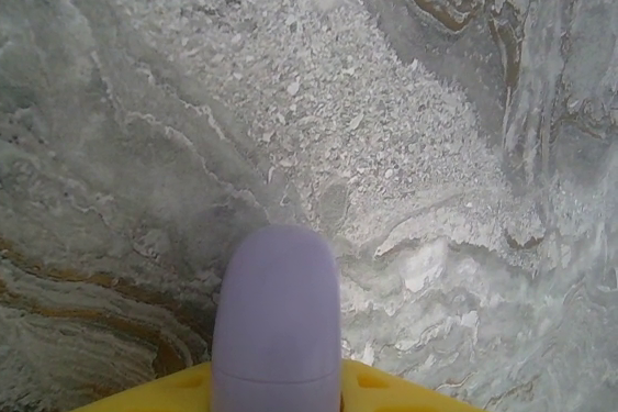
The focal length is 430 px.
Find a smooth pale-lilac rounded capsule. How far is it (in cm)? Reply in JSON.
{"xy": [276, 344], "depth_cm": 6.6}
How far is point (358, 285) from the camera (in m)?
0.13
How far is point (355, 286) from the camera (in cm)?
12.6
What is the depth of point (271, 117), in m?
0.10
